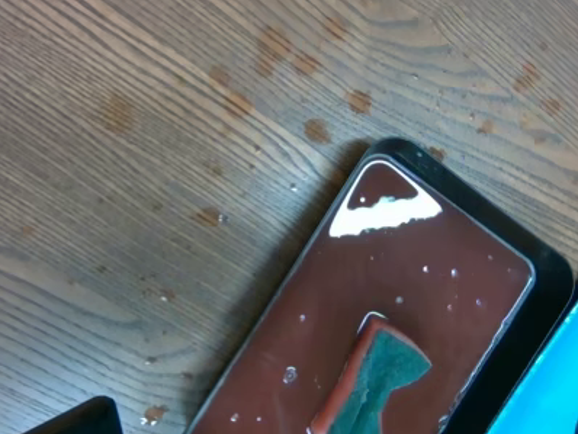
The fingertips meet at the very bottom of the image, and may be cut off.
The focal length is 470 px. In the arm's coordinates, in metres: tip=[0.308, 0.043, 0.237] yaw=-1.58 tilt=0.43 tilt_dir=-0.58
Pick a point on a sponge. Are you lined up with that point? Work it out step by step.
Sponge: at (385, 365)
Going straight down, the gripper lands at: (264, 270)
Offset right in the image ≈ 0.087 m
Offset up in the image ≈ -0.070 m
Image right, in the arm's axes = (cos(yaw), sin(yaw)) = (cos(-1.58), sin(-1.58)) = (-0.009, -1.000)
Image up, in the arm's axes = (-sin(yaw), cos(yaw)) = (1.000, -0.009)
Move = offset right * image right + offset up * image up = 0.087 * (-0.009, -1.000) + (-0.070) * (1.000, -0.009) = (-0.071, -0.086) m
New position = tip + move = (0.308, 0.043) + (-0.071, -0.086) = (0.237, -0.043) m
Length of the move = sqrt((-0.071)^2 + (-0.086)^2) = 0.112 m
Lined up (within 0.02 m)? 0.112 >= 0.02, so no
